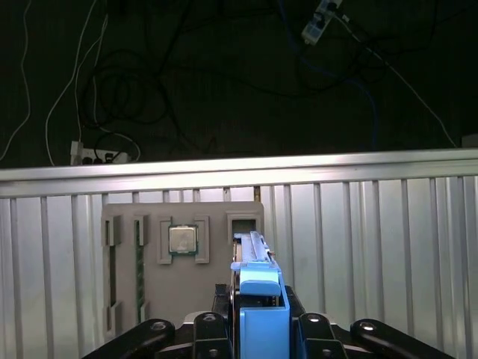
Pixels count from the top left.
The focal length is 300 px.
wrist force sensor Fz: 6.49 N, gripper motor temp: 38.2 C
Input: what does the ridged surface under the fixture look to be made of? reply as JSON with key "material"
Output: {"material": "metal"}
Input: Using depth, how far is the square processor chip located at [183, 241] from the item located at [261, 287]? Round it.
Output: roughly 10 inches
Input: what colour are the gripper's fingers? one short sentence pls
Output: The gripper's fingers are light blue.
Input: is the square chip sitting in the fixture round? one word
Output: No
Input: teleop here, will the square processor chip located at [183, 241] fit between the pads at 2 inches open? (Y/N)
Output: Y
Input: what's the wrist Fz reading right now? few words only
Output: Fz is 6.49 N
